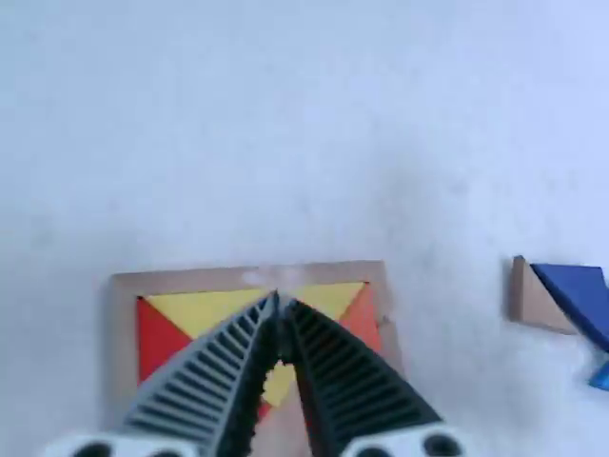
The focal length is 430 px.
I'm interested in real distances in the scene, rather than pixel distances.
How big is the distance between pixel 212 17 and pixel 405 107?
0.11 meters

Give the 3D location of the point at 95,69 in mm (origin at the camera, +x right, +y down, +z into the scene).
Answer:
(-97, -73, 199)

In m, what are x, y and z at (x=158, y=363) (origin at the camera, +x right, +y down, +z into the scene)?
(-0.057, 0.052, 0.167)

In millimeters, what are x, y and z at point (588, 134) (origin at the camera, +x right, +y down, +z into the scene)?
(175, -58, 266)

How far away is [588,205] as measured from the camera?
0.825 feet

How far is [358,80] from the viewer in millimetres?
234

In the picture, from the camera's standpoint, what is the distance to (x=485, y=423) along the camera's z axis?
202 mm

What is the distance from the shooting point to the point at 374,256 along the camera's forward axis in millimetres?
210

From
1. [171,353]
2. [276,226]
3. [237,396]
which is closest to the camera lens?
[237,396]

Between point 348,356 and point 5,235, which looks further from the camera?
point 5,235

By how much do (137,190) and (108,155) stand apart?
0.066 feet

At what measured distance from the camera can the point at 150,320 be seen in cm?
17.0

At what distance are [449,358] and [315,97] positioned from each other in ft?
0.48

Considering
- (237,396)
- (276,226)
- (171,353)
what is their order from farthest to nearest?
(276,226)
(171,353)
(237,396)

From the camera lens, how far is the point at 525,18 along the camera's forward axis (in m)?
0.28

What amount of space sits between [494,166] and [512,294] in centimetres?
7.2

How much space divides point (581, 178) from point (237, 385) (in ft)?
0.82

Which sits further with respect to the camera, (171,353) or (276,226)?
(276,226)

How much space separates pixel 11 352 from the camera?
164 millimetres

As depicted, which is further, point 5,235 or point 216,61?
point 216,61

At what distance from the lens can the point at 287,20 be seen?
0.761 ft

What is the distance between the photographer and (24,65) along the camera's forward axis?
192 millimetres

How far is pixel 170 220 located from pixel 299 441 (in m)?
0.11
